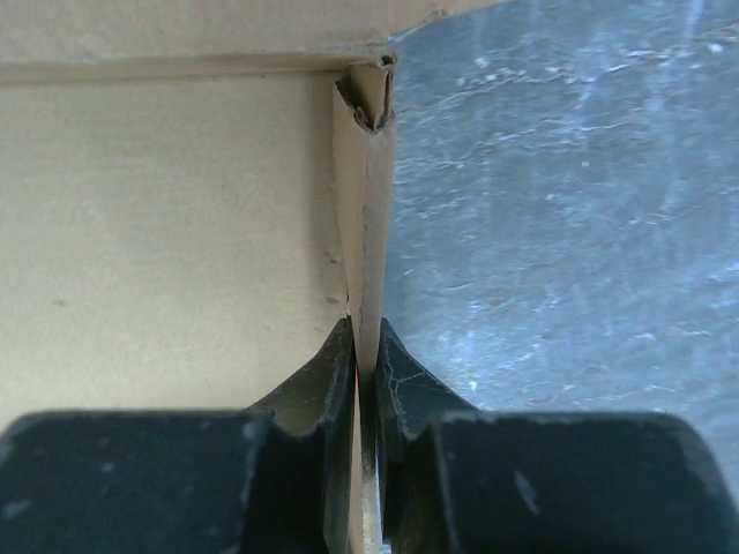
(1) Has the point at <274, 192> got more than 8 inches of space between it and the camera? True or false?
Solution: false
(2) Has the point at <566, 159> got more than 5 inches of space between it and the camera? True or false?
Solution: true
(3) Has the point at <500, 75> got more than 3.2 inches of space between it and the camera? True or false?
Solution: true
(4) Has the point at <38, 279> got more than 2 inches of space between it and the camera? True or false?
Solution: true
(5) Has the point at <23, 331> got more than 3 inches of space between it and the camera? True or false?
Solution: true
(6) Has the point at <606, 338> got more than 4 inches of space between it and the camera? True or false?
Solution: true
